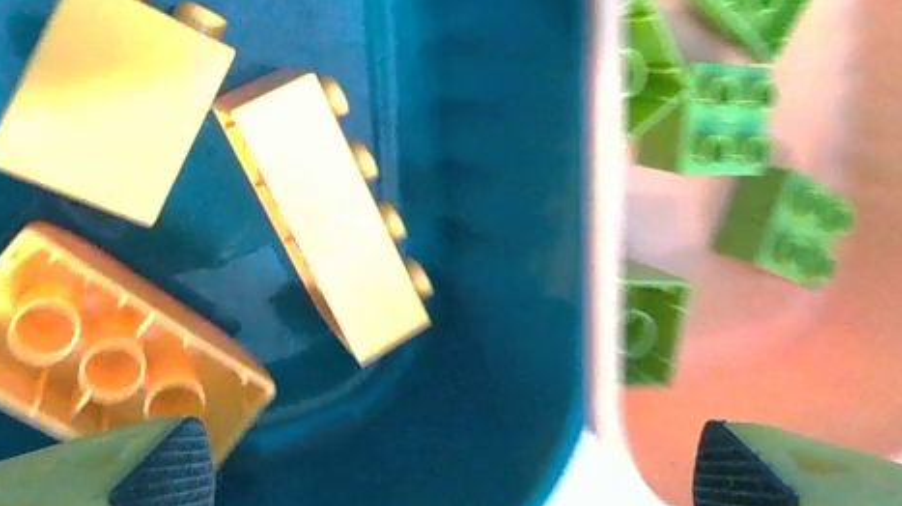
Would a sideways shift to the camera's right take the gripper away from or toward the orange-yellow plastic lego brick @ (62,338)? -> away from
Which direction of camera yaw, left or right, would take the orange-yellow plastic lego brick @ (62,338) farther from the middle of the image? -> right
